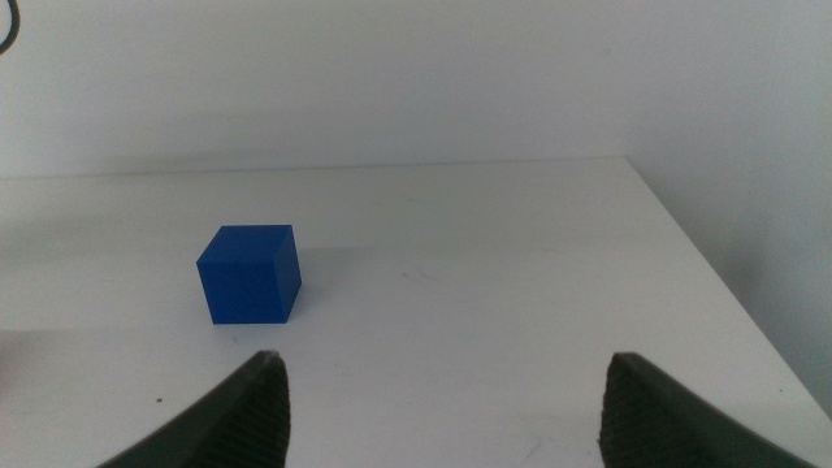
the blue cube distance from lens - 39.0cm.
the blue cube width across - 7.0cm.
